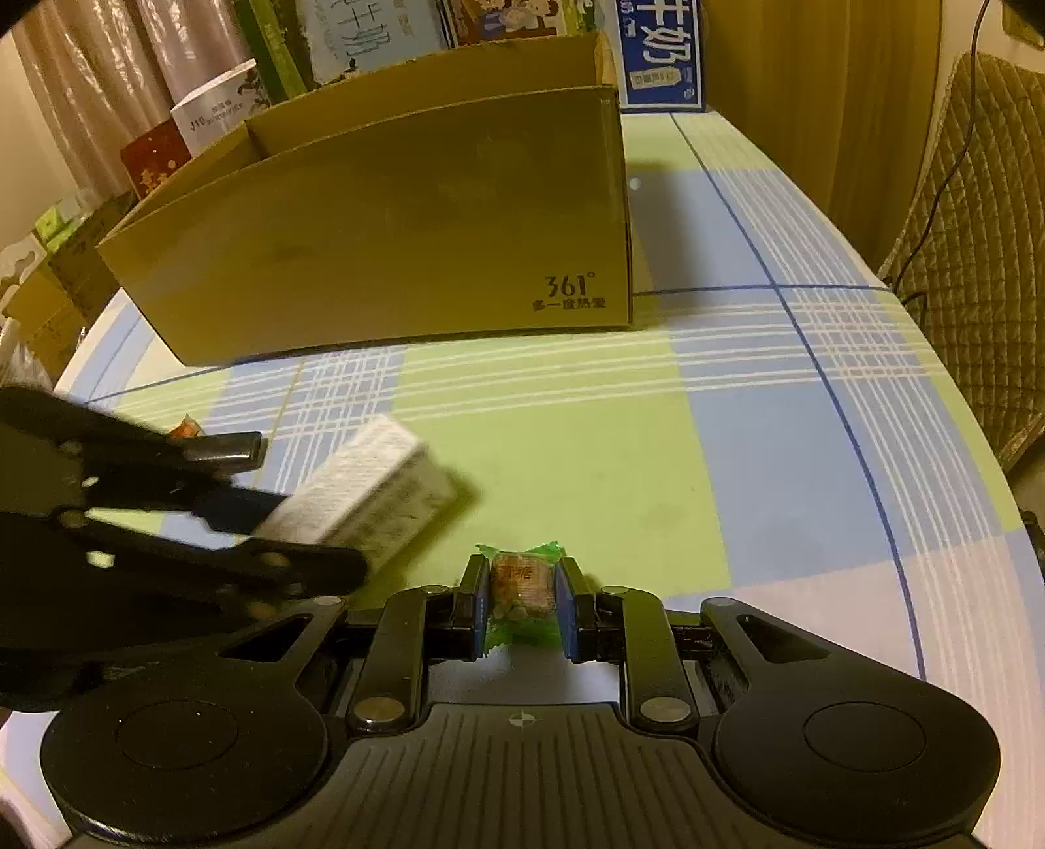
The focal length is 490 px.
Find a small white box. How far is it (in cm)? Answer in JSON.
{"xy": [379, 490], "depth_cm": 16.7}
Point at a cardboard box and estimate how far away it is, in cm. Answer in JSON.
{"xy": [441, 192], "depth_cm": 18.9}
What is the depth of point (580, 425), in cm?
21.8
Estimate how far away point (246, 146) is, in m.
0.329
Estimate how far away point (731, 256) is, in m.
0.274
